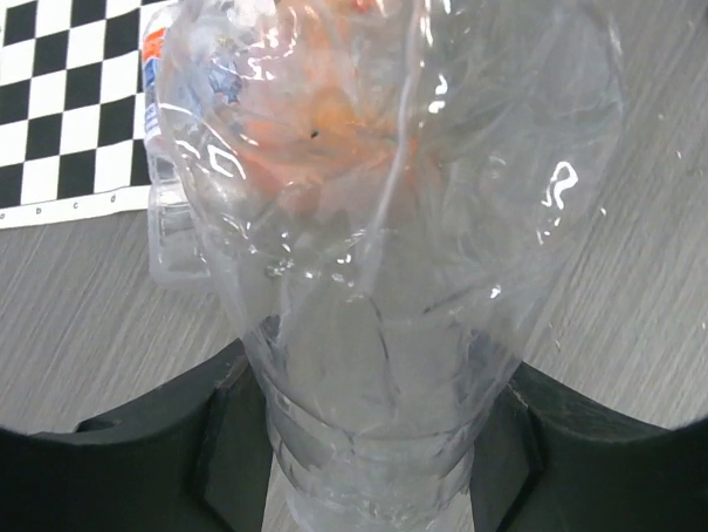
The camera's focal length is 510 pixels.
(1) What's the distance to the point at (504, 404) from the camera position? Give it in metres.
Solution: 0.09 metres
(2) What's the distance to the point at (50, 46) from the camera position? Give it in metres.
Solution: 0.44 metres
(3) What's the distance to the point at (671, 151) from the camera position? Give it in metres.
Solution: 0.27 metres
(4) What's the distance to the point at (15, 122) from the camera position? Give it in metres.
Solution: 0.43 metres
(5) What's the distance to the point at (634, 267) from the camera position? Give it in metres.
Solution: 0.27 metres
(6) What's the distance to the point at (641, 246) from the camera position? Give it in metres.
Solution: 0.27 metres
